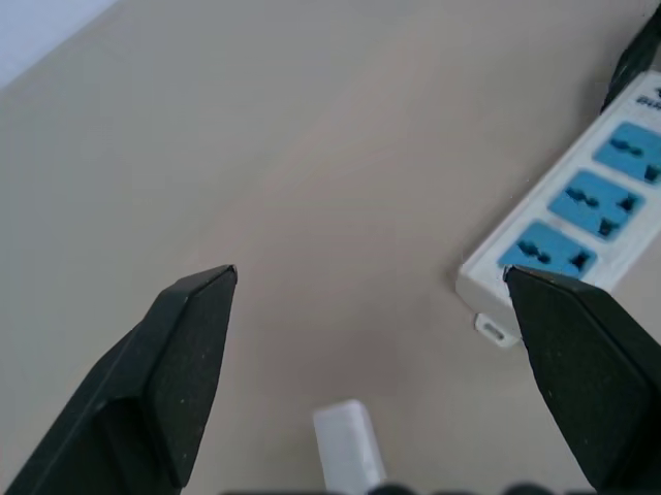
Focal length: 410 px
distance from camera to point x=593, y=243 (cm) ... 21
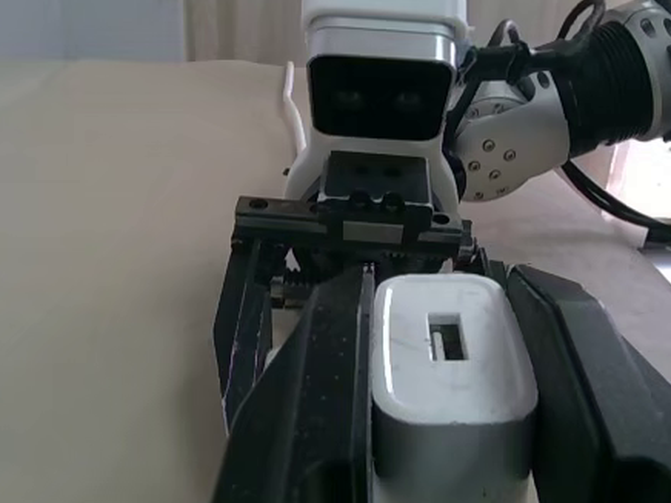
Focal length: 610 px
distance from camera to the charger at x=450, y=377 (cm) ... 8
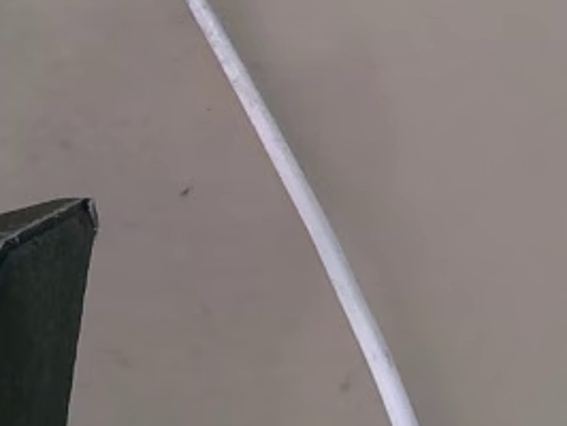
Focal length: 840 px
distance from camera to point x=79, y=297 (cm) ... 10
